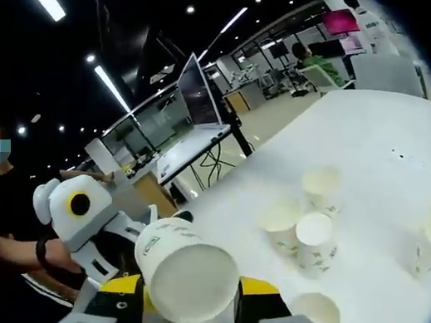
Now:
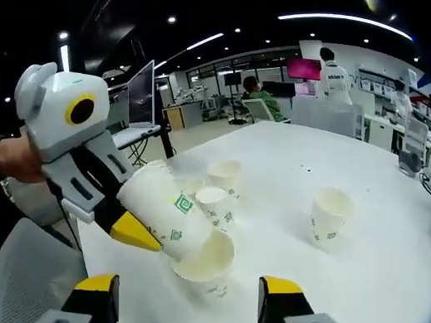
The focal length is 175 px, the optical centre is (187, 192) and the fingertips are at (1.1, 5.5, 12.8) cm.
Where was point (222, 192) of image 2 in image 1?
[325, 223]
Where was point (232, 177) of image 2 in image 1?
[331, 191]
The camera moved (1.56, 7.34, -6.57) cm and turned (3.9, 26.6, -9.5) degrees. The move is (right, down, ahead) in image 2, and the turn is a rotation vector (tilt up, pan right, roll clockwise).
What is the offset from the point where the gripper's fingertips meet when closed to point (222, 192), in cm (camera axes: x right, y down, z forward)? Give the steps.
Match in image 1: (325, 223)
Lens distortion: too large to triangulate
Estimated depth: about 28.4 cm
Right of the camera = (x - centre x) * depth / focal length = (222 - 187) * 28.4 / 175 = 5.7 cm
Down from the camera = (y - centre y) * depth / focal length = (192 - 192) * 28.4 / 175 = 0.0 cm
From the fingertips = (right, down, depth) - fingertips = (5.7, 0.0, 28.4) - (1.1, 5.5, 12.8) = (4.6, -5.5, 15.6) cm
Between the fingers? no
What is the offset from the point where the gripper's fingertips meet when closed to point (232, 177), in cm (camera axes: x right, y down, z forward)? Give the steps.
Match in image 1: (331, 191)
Lens distortion: too large to triangulate
Estimated depth: about 33.2 cm
Right of the camera: about 8.9 cm
Down from the camera: about -3.0 cm
From the fingertips = (right, down, depth) - fingertips = (8.9, -3.0, 33.2) - (1.1, 5.5, 12.8) = (7.8, -8.5, 20.4) cm
Between the fingers? no
